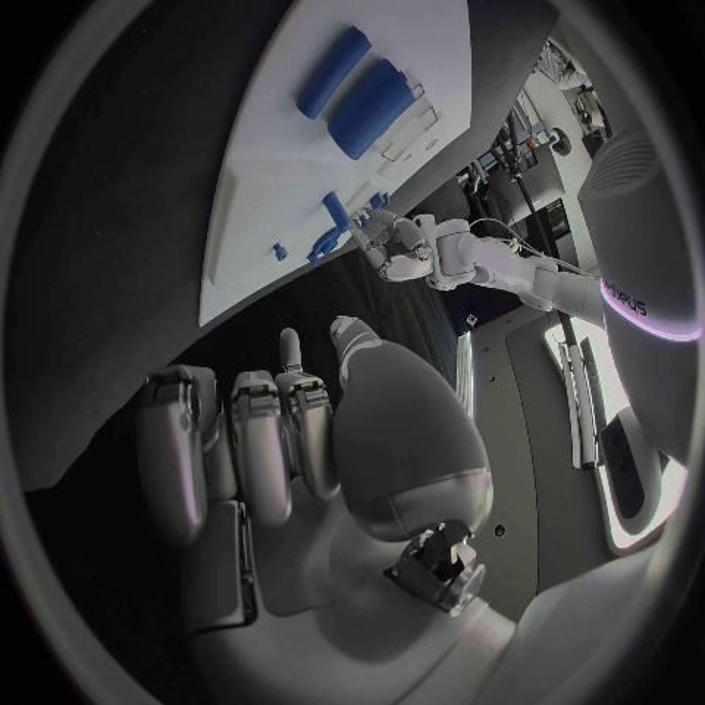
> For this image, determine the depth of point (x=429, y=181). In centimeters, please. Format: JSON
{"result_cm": 47.7}
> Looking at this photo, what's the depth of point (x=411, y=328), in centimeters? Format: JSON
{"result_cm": 171.7}
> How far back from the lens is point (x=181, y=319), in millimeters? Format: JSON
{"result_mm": 187}
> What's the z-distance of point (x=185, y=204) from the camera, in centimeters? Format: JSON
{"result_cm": 8.7}
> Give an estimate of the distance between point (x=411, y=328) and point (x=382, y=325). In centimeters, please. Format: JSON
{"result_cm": 60.9}
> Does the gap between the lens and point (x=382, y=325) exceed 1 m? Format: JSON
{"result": true}
